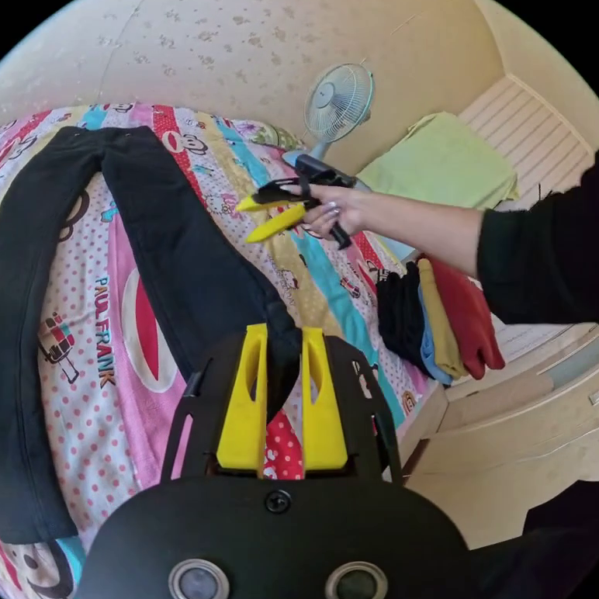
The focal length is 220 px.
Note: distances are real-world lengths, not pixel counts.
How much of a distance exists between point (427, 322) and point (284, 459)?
1.711ft

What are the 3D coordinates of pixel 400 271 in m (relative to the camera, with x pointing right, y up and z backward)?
(0.477, 0.139, -0.980)

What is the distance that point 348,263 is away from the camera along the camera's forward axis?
2.522 feet

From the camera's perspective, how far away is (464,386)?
204.2cm

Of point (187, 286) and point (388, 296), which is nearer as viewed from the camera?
point (187, 286)

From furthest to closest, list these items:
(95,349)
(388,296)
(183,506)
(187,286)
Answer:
1. (388,296)
2. (187,286)
3. (95,349)
4. (183,506)

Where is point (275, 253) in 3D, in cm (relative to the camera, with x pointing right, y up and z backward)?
(-6.0, 12.0, -56.0)

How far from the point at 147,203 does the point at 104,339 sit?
32.1cm

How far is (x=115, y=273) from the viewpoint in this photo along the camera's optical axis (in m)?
0.30

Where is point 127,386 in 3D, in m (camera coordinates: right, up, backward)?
(-0.236, -0.112, -0.225)

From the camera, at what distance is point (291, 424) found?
12.26 inches

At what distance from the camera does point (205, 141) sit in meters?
0.77

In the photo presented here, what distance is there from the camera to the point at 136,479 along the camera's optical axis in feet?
0.52

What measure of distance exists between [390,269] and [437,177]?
1.45 metres

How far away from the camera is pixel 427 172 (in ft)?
5.42

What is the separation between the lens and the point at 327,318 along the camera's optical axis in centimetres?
52.8

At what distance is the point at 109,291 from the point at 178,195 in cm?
29.7

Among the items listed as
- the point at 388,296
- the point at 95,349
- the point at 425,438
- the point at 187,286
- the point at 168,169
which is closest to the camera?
the point at 95,349

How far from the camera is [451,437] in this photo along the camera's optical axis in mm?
1243

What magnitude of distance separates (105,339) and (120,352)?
35 millimetres

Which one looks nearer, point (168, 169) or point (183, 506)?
point (183, 506)

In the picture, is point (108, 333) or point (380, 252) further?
point (380, 252)

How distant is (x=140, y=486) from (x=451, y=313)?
0.74m
